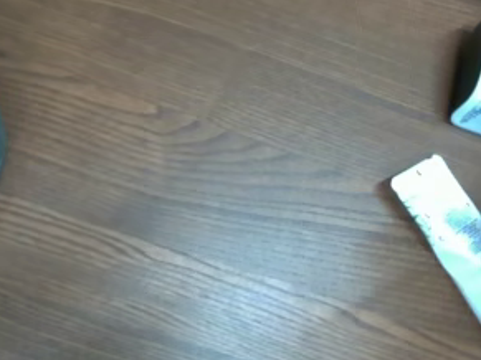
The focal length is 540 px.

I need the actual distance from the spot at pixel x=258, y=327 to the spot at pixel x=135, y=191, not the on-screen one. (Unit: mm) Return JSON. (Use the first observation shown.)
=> {"answer_mm": 163}
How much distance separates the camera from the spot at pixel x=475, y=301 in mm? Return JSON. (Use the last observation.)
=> {"answer_mm": 487}
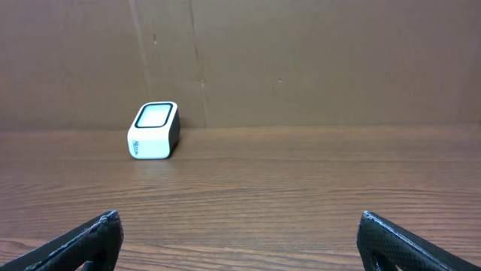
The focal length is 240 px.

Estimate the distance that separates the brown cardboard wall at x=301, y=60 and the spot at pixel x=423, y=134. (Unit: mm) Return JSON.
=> {"answer_mm": 313}
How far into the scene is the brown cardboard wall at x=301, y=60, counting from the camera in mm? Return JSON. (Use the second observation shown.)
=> {"answer_mm": 555}
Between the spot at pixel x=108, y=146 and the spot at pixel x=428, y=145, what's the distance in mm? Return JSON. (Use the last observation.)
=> {"answer_mm": 708}
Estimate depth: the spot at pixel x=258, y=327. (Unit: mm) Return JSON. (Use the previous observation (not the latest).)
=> {"answer_mm": 473}
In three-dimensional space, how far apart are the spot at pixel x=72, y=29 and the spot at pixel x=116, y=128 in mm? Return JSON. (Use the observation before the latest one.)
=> {"answer_mm": 106}
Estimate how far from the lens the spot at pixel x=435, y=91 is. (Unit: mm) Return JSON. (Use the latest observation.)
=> {"answer_mm": 545}
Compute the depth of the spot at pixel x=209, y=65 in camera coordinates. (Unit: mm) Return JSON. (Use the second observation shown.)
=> {"answer_mm": 587}
